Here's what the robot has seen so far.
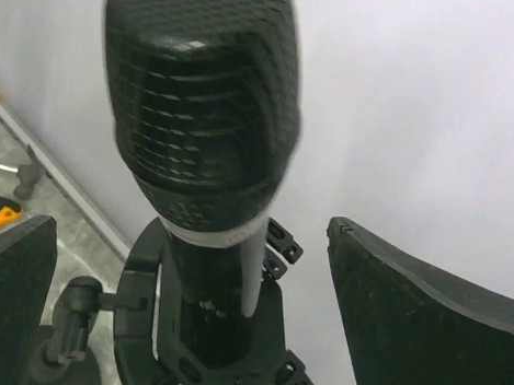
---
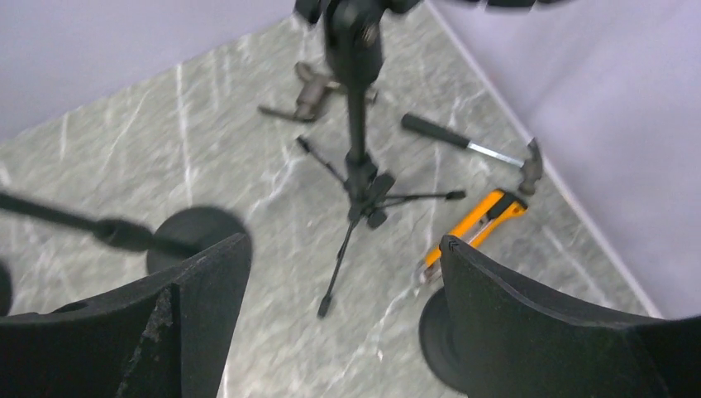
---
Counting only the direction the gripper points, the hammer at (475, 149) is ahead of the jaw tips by 0.223 m.
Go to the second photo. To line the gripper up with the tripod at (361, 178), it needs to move 0.009 m right.
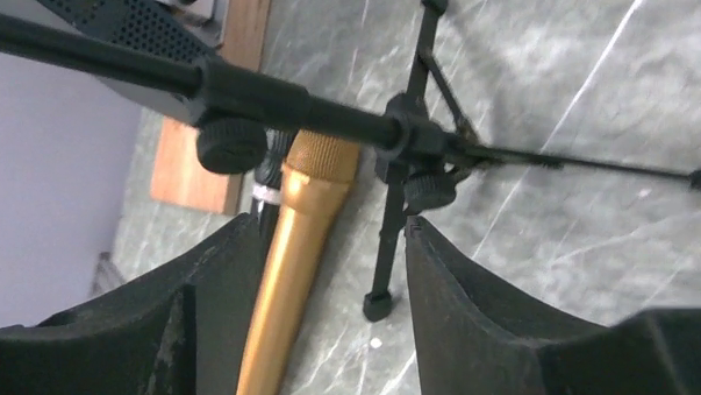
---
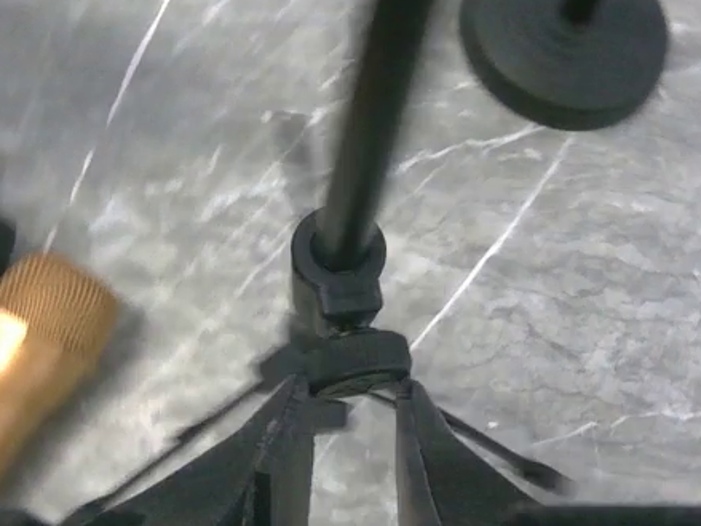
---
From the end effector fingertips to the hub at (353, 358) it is 0.008 m.
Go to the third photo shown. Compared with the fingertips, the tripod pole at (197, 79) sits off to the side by 0.042 m left.
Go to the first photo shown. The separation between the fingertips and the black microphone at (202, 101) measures 0.070 m.
